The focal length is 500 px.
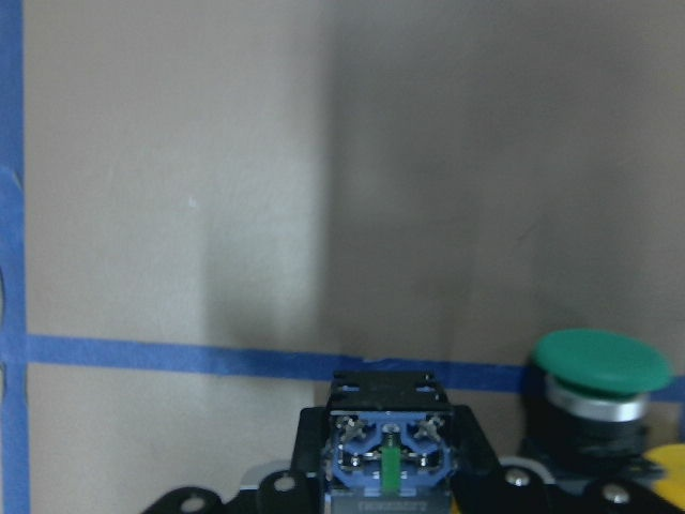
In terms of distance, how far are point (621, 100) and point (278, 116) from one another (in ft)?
0.37

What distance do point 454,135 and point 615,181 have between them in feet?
0.19

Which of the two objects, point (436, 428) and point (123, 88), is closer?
point (436, 428)

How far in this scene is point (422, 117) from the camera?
16.2 centimetres

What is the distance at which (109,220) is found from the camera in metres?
0.16

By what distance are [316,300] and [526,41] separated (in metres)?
0.11

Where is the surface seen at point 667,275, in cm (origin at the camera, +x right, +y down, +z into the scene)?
(11.2, 0.6, 17.2)

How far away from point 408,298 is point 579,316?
0.06 meters

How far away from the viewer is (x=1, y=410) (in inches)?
6.76

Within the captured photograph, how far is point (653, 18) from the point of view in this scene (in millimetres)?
160

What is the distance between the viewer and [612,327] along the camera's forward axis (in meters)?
0.17

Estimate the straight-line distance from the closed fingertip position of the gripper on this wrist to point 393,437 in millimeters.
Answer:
29

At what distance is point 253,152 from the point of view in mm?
162

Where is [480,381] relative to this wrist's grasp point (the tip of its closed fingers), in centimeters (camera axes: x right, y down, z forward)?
(3.5, -1.4, 1.5)

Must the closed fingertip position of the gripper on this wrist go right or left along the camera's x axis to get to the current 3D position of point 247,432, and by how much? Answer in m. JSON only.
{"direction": "left", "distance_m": 0.047}

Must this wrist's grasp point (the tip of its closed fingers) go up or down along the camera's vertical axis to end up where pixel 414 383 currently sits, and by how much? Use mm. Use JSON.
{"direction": "up", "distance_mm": 20}

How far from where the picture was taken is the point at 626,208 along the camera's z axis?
0.17 m

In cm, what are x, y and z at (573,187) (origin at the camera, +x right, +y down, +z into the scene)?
(7.6, -2.4, 16.7)

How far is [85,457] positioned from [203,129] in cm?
12.2

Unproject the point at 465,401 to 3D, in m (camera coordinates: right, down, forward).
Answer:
(0.042, 0.050, 0.176)

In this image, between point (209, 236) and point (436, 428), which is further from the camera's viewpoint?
point (209, 236)

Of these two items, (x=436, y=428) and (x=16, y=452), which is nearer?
(x=436, y=428)

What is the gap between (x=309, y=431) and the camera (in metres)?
0.13

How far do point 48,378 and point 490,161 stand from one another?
168 millimetres

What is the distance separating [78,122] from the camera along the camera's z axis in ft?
0.52
